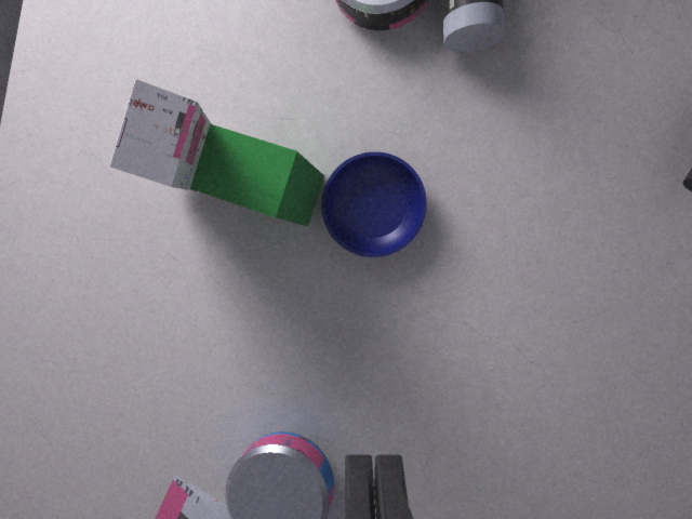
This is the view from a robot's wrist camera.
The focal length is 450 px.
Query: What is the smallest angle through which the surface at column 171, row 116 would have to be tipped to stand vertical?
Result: about 70°
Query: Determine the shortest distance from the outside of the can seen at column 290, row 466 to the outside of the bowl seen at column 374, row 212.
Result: about 16.1 centimeters
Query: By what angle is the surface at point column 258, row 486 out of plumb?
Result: about 90°
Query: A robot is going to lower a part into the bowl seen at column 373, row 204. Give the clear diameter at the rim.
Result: about 7.7 centimeters
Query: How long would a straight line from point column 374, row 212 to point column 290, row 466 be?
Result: about 21.3 centimeters
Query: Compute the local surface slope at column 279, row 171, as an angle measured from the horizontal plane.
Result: about 0°
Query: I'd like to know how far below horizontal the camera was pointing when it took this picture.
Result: about 81°
